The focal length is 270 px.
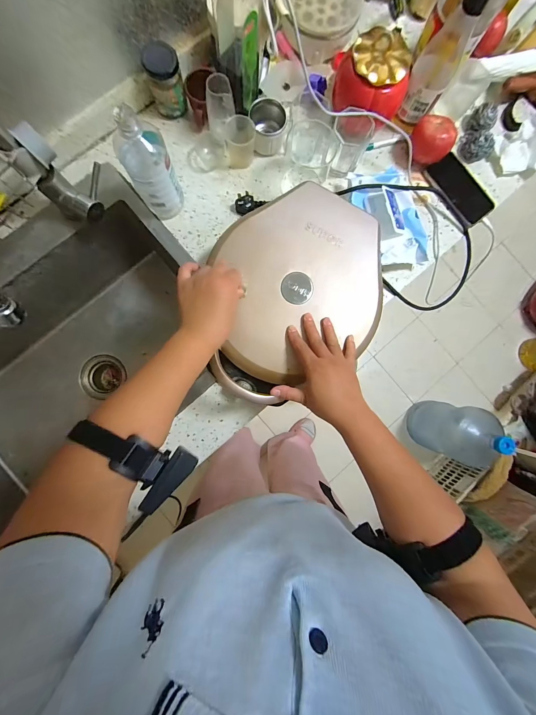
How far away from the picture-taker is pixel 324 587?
208mm

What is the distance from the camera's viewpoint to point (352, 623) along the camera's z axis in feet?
0.624

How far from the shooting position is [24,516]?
222mm

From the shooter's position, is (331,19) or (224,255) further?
(331,19)

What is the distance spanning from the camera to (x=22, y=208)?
0.497 m

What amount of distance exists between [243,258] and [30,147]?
32.0cm

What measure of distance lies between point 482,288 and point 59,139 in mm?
2108

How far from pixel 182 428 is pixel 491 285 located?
6.552 feet

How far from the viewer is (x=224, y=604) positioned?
0.629ft

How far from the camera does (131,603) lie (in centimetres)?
19.5

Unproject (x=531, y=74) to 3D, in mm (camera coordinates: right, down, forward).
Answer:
(518, -557, 541)

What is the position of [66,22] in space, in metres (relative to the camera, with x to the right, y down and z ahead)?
(-0.286, -0.475, 0.389)

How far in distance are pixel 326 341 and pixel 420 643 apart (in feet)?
1.028

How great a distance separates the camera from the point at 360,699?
6.25 inches

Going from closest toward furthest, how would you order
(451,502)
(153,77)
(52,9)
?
(451,502) < (52,9) < (153,77)

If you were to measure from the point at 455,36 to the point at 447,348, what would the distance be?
47.79 inches

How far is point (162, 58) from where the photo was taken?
0.450m

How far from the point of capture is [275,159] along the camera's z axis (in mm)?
536

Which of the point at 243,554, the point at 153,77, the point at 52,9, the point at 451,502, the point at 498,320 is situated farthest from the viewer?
the point at 498,320

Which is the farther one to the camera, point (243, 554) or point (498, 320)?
point (498, 320)

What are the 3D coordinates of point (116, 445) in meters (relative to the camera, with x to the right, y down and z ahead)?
(-0.145, 0.084, 0.263)

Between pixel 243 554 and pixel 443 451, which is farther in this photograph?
pixel 443 451

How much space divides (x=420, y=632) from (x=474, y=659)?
0.036m
